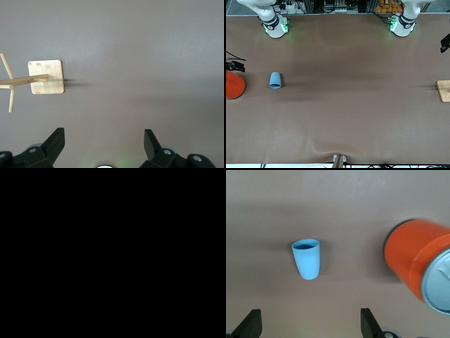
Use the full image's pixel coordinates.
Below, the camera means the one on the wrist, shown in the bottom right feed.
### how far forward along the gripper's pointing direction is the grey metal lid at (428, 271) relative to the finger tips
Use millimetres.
160 millimetres.

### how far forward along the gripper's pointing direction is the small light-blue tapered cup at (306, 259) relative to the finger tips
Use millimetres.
306 millimetres.

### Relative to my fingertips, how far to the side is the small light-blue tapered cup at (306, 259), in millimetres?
Left by 30 millimetres.

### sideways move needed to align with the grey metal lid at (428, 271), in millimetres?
Right by 219 millimetres.

